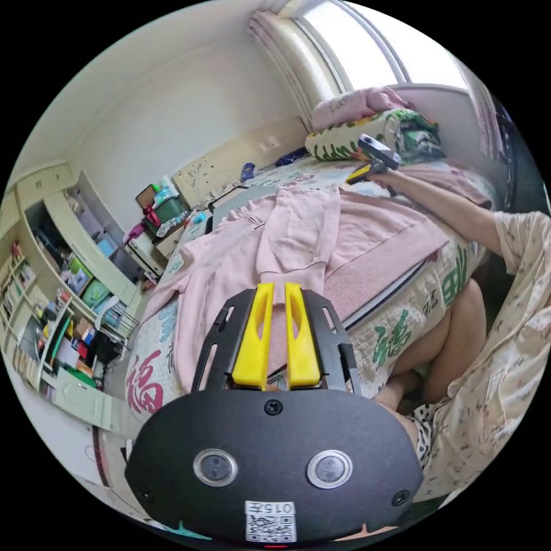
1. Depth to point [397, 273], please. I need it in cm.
About 23.8 centimeters.
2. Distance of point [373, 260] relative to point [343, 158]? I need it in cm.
roughly 125.0 centimeters
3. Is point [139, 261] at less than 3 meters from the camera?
yes
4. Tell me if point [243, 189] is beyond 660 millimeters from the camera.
yes
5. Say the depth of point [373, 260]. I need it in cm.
27.5 centimeters.
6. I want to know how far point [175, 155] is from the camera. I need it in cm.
Roughly 168.8 centimeters from the viewpoint.
